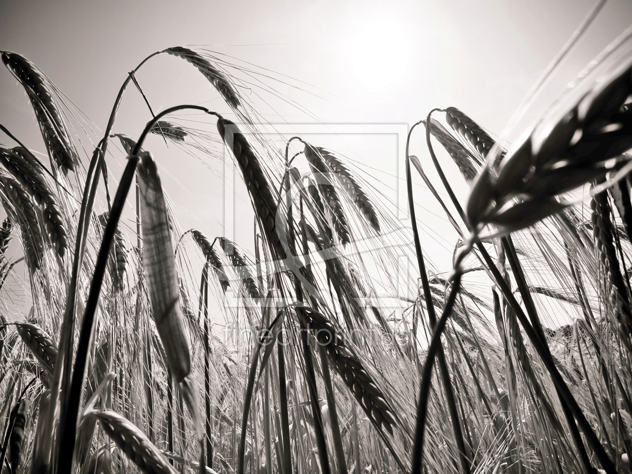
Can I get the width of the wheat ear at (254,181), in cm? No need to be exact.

Close to 1 cm.

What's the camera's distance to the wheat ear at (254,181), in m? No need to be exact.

Maybe 0.22 m.

